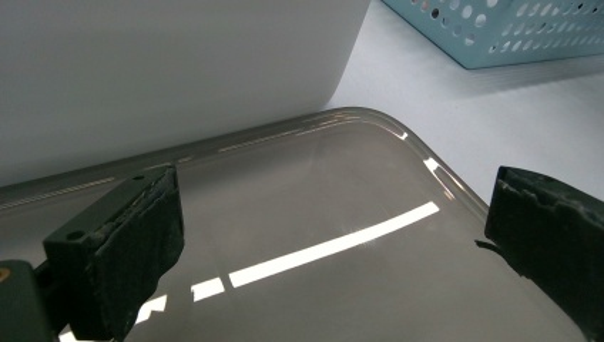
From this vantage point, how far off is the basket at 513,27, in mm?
Approximately 243 millimeters.

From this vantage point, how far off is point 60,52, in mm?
Approximately 92 millimeters.

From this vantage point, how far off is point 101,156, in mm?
Approximately 129 millimeters.

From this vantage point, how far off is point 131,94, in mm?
Approximately 115 millimeters.

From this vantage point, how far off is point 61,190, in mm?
Approximately 124 millimeters.

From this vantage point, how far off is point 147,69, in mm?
Approximately 110 millimeters.

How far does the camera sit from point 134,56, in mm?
Approximately 104 millimeters.

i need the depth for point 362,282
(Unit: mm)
Approximately 124 millimeters.

